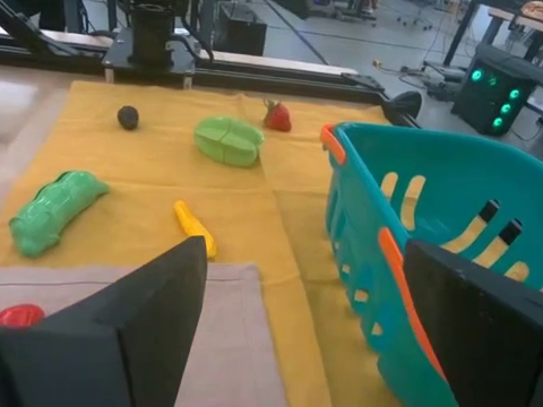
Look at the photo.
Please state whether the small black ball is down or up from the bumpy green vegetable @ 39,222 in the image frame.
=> up
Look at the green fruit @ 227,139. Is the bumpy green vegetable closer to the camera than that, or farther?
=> closer
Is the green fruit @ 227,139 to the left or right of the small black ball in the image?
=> right
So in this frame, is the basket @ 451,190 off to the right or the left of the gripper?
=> right
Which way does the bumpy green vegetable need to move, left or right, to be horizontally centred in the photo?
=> right
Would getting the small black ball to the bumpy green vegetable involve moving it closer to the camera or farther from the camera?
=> closer
